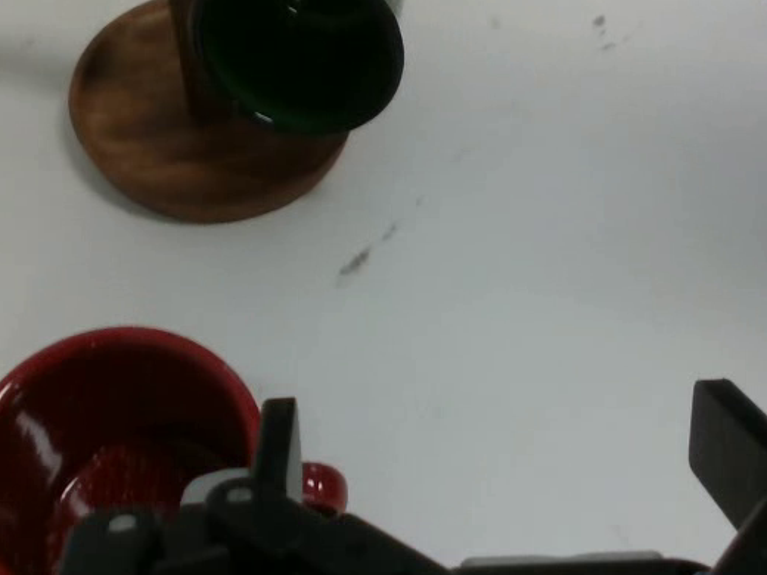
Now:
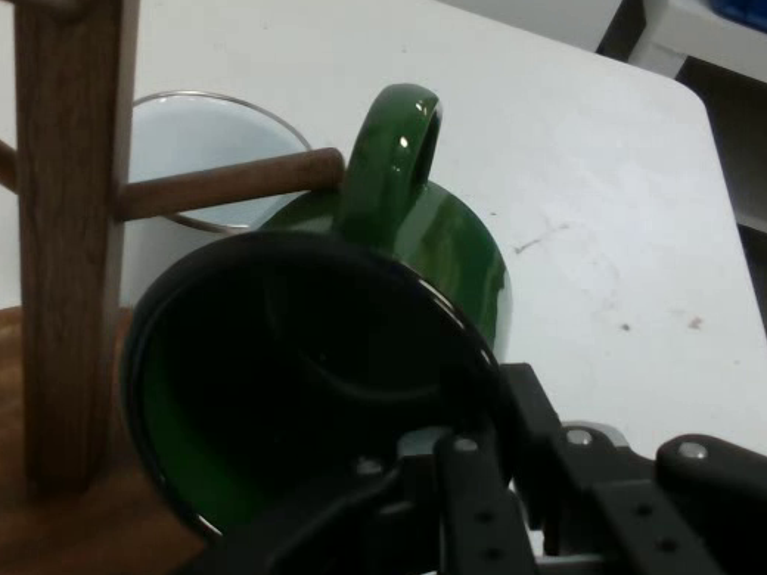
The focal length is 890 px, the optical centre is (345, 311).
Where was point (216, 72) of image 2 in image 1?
out of view
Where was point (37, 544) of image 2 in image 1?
[204, 147]
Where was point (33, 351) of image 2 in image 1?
[185, 0]
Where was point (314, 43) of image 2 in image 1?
out of view
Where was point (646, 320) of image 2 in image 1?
out of view
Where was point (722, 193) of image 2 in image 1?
out of view
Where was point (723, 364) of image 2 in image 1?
out of view
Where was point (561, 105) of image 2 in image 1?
out of view
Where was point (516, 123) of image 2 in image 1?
out of view
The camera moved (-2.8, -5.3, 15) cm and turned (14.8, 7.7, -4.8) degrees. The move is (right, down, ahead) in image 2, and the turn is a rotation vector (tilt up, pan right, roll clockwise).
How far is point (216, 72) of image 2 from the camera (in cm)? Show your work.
Match in image 1: out of view, so can't triangulate
Estimated depth: about 51.3 cm
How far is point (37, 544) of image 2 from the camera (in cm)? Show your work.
Match in image 1: (204, 147)
Lens distortion: small
With the camera's turn undone = (204, 147) rotated by (-14.8, -7.7, 4.8) degrees = (86, 361)
Parallax in y = 361 - 544 = -183 px
Pixels from centre = 361 - 311 = 50 px
Depth = (focal length * move down - pixels from centre * move ahead) / parallax = (890 * (-5.3) - 50 * 15) / (-183) = (-4717 - 750) / (-183) = -5467 / (-183) = 29.9 cm
